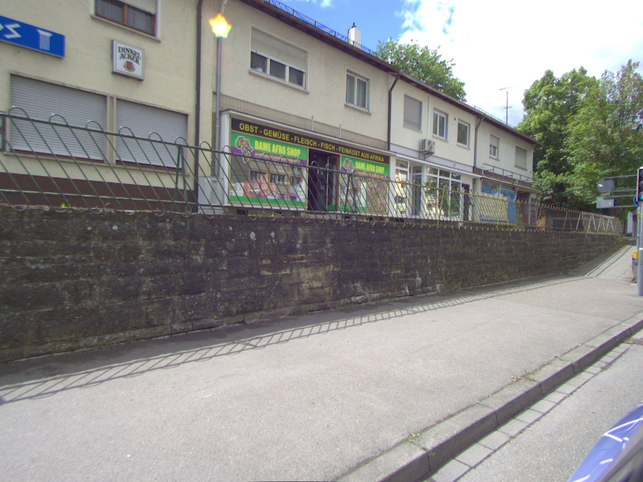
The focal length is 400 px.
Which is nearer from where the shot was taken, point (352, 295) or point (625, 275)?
point (352, 295)

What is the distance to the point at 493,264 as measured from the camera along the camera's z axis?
11399mm

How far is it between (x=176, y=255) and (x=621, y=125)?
2812 centimetres

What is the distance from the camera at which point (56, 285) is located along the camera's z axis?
12.7 feet

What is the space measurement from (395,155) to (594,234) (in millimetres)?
10620

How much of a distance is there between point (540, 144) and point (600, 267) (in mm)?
20897

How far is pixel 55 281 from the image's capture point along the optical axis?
391 cm

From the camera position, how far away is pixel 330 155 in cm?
1490

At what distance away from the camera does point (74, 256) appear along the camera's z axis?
13.3ft

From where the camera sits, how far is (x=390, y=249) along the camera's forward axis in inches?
317

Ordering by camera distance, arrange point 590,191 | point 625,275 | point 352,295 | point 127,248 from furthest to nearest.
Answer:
point 590,191
point 625,275
point 352,295
point 127,248

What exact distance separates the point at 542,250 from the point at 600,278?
6.53 ft

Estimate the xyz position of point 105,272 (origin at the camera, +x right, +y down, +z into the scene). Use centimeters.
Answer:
(-237, 34, 422)

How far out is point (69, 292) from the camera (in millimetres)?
3959

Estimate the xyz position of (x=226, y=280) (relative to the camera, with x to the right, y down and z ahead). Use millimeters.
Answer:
(-1280, 506, 5286)

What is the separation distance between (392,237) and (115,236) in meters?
5.31

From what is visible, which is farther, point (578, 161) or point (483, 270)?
point (578, 161)

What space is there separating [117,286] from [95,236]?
1.87 ft

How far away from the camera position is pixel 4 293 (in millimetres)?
3562

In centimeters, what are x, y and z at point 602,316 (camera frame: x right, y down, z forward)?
(485, 126, 725)

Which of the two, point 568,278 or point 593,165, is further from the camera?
point 593,165

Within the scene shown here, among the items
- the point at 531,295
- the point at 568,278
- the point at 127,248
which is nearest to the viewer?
the point at 127,248

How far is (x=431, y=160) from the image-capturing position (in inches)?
735
